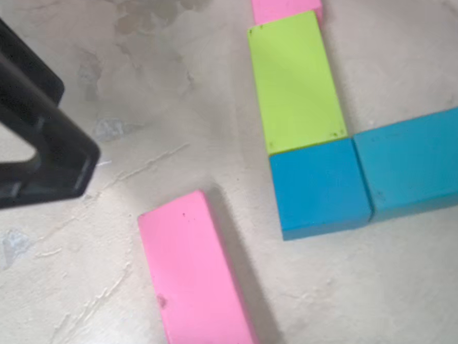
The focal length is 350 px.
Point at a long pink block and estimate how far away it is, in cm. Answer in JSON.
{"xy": [205, 320], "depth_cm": 11.9}
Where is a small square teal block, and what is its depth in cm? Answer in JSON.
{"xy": [321, 197], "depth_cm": 12.2}
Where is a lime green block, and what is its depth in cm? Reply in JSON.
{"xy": [294, 83], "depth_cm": 14.0}
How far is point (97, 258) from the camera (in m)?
0.153
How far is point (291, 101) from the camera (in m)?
0.137
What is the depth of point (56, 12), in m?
0.214
